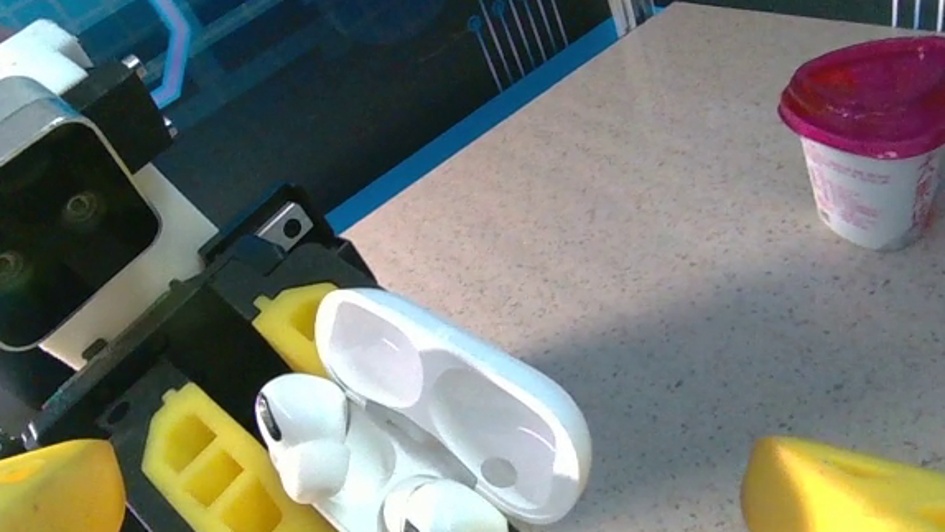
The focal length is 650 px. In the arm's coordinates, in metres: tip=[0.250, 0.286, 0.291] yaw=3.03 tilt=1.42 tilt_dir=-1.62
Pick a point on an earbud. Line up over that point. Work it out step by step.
Earbud: at (303, 409)
Spot straight below the gripper: (447, 498)
Offset right in the image ≈ -0.024 m
Offset up in the image ≈ 0.019 m
Image right, in the arm's axes = (cos(yaw), sin(yaw)) = (cos(3.03), sin(3.03)) = (-0.994, 0.111)
Image up, in the arm's axes = (-sin(yaw), cos(yaw)) = (-0.111, -0.994)
Move = offset right × image right + offset up × image up = -0.024 × (-0.994, 0.111) + 0.019 × (-0.111, -0.994) = (0.022, -0.022) m
Target = tip + move = (0.250, 0.286) + (0.022, -0.022) = (0.272, 0.264) m
Length of the move = √(0.022² + (-0.022)²) = 0.031 m
Lined up before moving (within 0.02 m)? 0.031 ≥ 0.02, so no
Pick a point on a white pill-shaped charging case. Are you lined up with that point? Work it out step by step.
White pill-shaped charging case: at (442, 404)
Spot straight below the gripper: (447, 498)
Offset right in the image ≈ 0.000 m
Offset up in the image ≈ 0.016 m
Image right, in the arm's axes = (cos(yaw), sin(yaw)) = (cos(3.03), sin(3.03)) = (-0.994, 0.111)
Image up, in the arm's axes = (-sin(yaw), cos(yaw)) = (-0.111, -0.994)
Move = offset right × image right + offset up × image up = 0.000 × (-0.994, 0.111) + 0.016 × (-0.111, -0.994) = (-0.002, -0.016) m
Target = tip + move = (0.250, 0.286) + (-0.002, -0.016) = (0.248, 0.270) m
Length of the move = √((-0.002)² + (-0.016)²) = 0.016 m
Lined up (within 0.02 m)? 0.016 < 0.02, so yes
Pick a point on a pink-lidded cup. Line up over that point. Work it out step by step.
Pink-lidded cup: at (863, 104)
Spot straight below the gripper: (447, 498)
Offset right in the image ≈ 0.200 m
Offset up in the image ≈ 0.280 m
Image right, in the arm's axes = (cos(yaw), sin(yaw)) = (cos(3.03), sin(3.03)) = (-0.994, 0.111)
Image up, in the arm's axes = (-sin(yaw), cos(yaw)) = (-0.111, -0.994)
Move = offset right × image right + offset up × image up = 0.200 × (-0.994, 0.111) + 0.280 × (-0.111, -0.994) = (-0.230, -0.256) m
Target = tip + move = (0.250, 0.286) + (-0.230, -0.256) = (0.020, 0.030) m
Length of the move = √((-0.230)² + (-0.256)²) = 0.344 m
Lined up before moving (within 0.02 m)? 0.344 ≥ 0.02, so no
